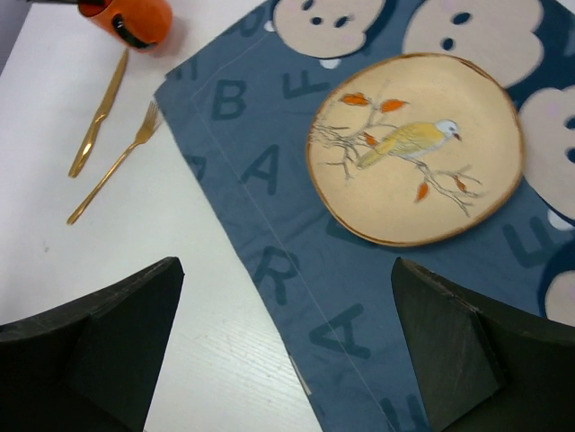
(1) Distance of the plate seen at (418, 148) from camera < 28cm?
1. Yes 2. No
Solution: 2.
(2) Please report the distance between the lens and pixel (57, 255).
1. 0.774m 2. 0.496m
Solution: 2.
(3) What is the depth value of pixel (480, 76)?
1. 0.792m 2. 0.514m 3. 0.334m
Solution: 3.
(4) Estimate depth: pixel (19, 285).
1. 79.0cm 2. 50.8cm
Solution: 2.
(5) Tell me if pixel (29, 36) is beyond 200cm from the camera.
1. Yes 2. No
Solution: 2.
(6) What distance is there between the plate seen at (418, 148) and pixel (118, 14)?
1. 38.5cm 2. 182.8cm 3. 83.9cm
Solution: 1.
